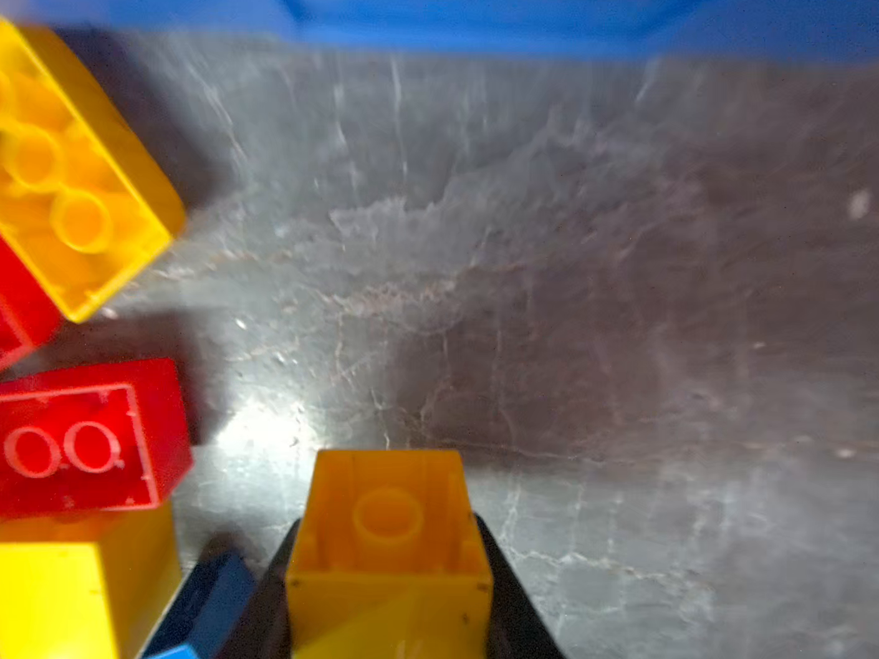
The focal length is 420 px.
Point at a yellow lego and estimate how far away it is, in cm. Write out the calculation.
Pixel: (389, 574)
Endpoints: (287, 570), (490, 570)
Size in pixels = 490 - 287 = 203 px
Real size ~ 3.4 cm
Depth = focal length * real size / size in pixels = 420 * 3.4 / 203 = 7.0 cm
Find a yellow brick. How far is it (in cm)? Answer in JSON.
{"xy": [78, 579], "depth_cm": 10.2}
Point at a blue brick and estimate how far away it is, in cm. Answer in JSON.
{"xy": [219, 585], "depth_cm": 12.2}
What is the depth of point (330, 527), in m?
0.08
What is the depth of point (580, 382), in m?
0.12
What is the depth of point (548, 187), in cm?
11.1
